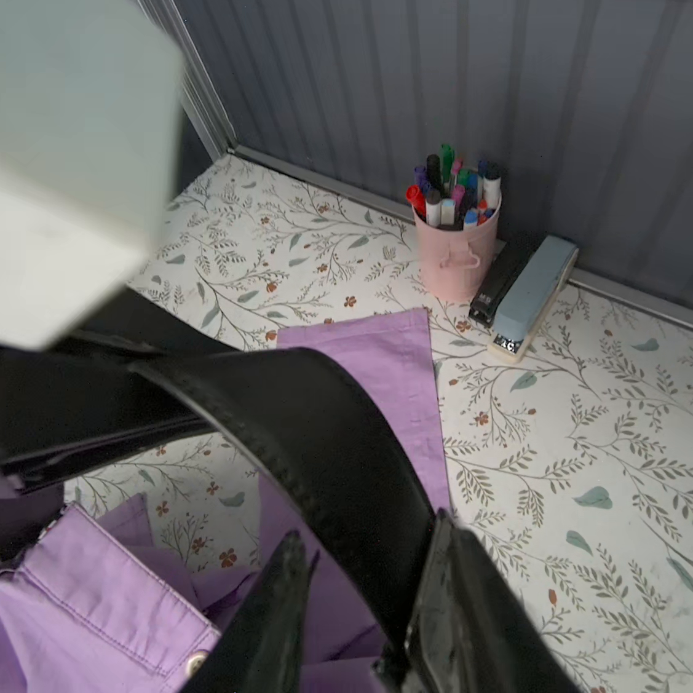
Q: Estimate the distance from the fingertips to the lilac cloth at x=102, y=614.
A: 251mm
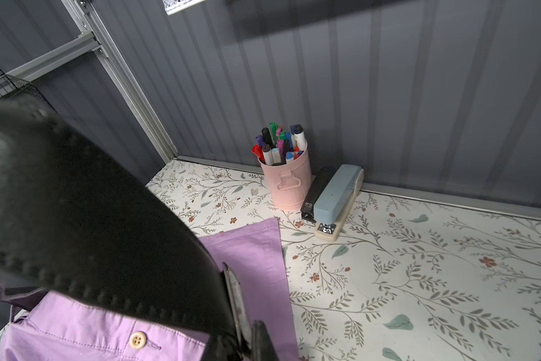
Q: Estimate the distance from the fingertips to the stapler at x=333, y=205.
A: 313mm
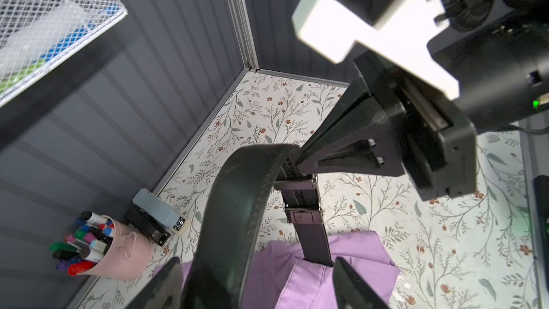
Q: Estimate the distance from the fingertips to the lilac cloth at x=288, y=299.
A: 186mm
